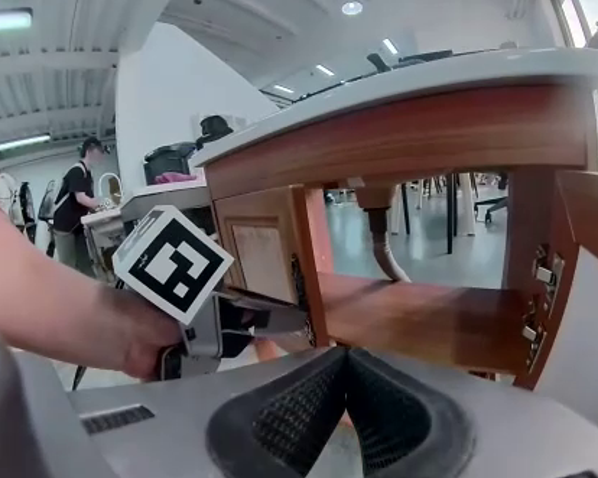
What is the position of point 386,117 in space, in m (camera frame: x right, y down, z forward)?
(0.083, -0.123, 0.190)

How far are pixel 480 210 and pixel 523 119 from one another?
187.7 cm

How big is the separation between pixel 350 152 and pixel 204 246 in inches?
6.86

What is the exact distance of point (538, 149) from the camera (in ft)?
0.352

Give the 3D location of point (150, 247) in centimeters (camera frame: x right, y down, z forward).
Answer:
(-10.8, 0.6, 15.0)

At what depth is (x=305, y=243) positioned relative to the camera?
26.2 cm

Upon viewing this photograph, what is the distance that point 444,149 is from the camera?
0.537ft

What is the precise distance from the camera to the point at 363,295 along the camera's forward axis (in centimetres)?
46.8

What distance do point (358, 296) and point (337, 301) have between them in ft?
0.164

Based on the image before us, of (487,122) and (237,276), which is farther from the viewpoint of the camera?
(237,276)

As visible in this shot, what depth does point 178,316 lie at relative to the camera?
154 mm

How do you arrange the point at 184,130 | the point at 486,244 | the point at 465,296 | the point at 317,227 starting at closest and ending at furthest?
1. the point at 465,296
2. the point at 317,227
3. the point at 486,244
4. the point at 184,130

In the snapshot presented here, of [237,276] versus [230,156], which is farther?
[237,276]

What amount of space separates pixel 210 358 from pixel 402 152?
0.272 metres

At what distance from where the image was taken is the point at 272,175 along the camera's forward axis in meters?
0.316

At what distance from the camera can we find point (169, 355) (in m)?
0.172

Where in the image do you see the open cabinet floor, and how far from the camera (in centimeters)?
[432, 314], 33.5 centimeters

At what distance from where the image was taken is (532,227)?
224 millimetres
